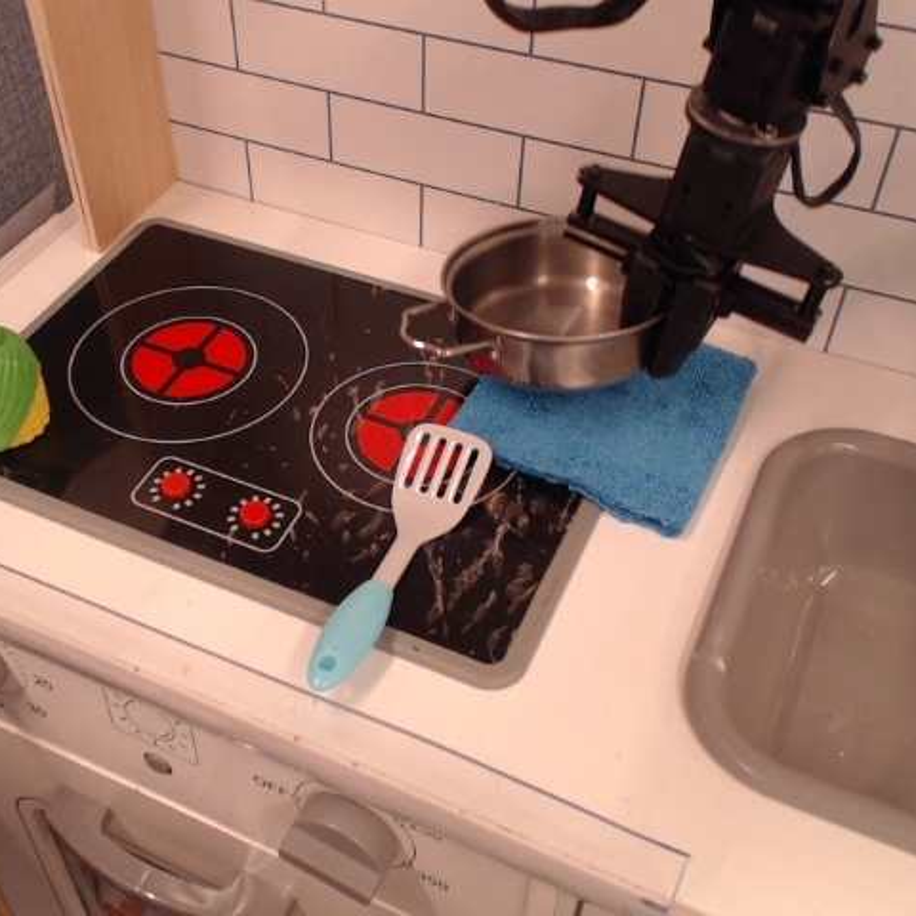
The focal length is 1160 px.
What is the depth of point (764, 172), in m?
0.40
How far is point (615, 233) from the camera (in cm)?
44.4
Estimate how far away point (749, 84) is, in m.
0.38
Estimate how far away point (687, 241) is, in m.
0.42
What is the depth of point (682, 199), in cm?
41.2
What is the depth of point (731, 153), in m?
0.39
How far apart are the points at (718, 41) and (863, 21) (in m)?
0.04
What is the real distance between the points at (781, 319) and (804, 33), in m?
0.10
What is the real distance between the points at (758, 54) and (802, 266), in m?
0.08
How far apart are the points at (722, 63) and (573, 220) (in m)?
0.09
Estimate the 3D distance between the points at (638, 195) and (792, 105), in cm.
6.6
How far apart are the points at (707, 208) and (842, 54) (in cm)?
6.7
